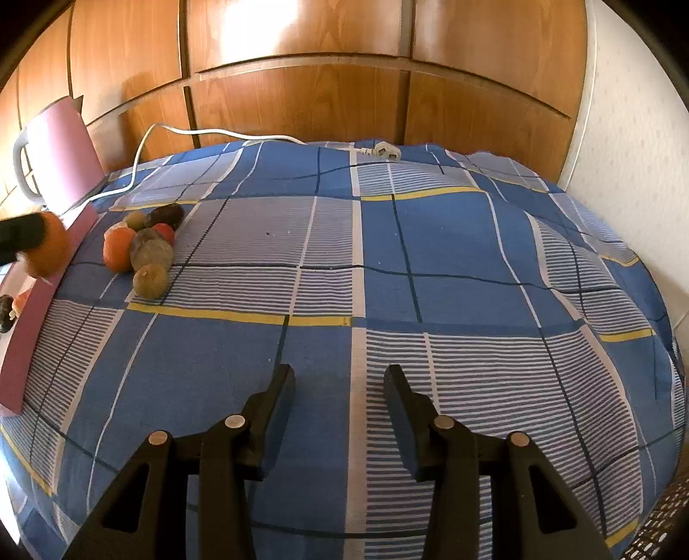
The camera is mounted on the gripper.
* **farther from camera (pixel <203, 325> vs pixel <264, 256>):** pixel <264, 256>
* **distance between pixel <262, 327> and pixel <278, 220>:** 117 mm
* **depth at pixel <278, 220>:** 222 mm
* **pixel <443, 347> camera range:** 137 mm
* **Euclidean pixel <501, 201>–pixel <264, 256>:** 221 mm
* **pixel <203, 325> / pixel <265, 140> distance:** 328 mm
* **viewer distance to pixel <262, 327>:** 144 mm
